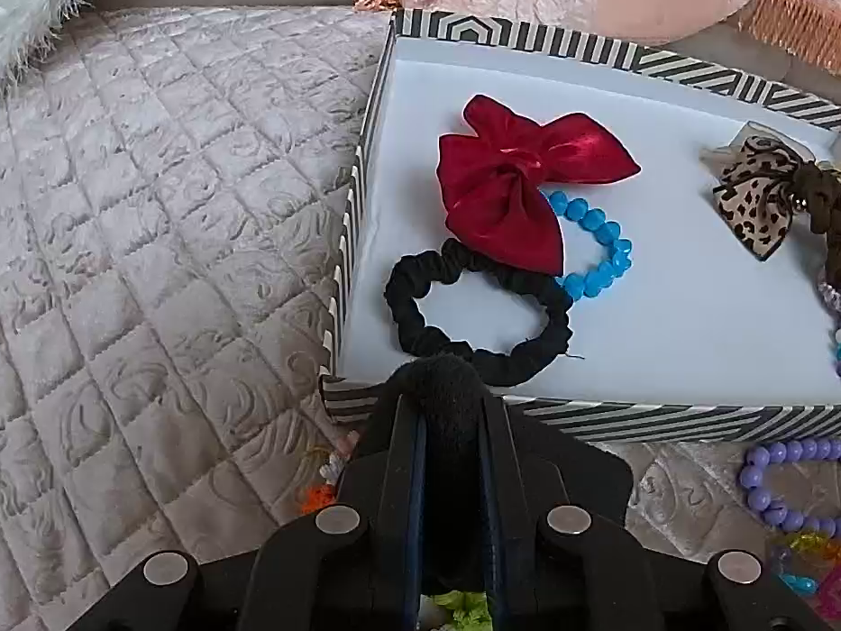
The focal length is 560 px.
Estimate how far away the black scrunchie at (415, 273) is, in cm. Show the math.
Physical span: about 6.9 cm
Edges: (388, 281), (567, 348)
Span in pixels = sqrt((567 - 388)^2 + (348 - 281)^2) = 191 px
Depth = focal length * physical span / span in pixels = 560 * 6.9 / 191 = 20.2 cm
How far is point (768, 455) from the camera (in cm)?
18.3
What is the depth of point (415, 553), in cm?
7.3
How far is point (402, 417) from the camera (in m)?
0.11
